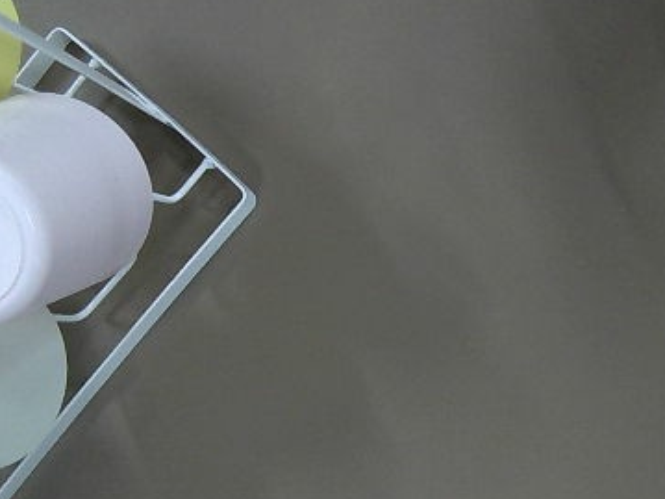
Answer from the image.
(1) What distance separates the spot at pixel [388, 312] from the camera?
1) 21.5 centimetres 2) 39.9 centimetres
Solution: 2
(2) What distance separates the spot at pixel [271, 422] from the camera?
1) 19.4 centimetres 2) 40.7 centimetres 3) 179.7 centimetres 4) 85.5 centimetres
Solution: 2
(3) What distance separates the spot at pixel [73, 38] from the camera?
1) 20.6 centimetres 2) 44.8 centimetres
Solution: 2
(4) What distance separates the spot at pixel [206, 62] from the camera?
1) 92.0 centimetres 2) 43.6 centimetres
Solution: 2
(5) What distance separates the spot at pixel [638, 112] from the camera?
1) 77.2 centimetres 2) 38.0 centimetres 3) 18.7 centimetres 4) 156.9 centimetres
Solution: 2
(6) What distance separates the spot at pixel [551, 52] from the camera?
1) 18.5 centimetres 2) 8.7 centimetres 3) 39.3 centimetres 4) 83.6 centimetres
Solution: 3
